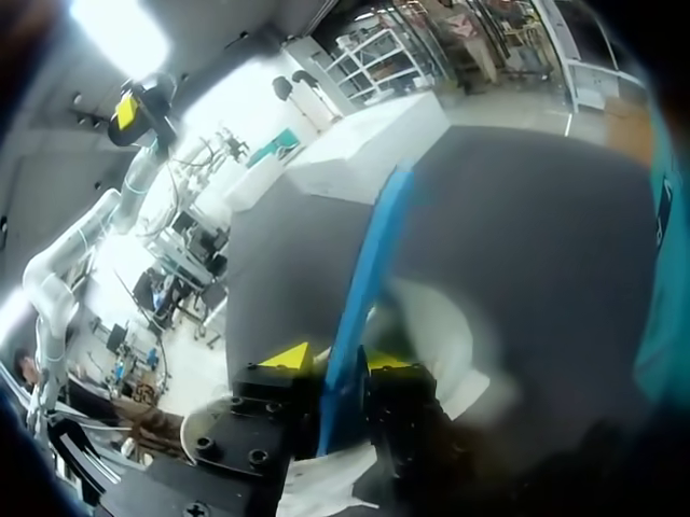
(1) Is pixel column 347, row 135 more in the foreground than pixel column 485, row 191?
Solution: no
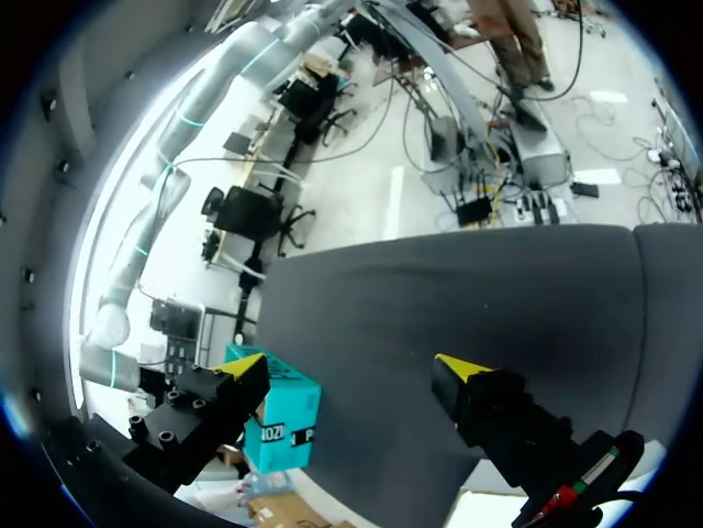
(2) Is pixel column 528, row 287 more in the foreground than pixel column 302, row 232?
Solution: yes
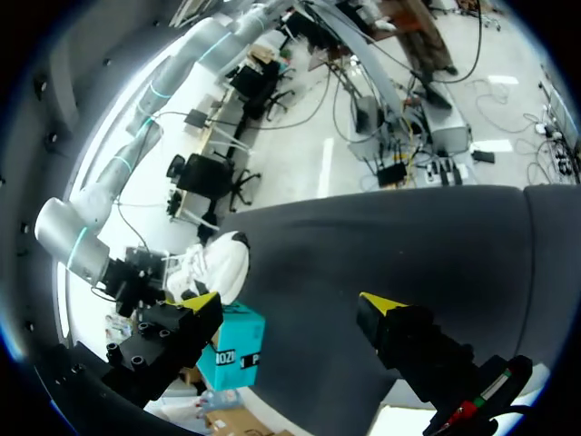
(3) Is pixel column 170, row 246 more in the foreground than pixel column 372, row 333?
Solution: no
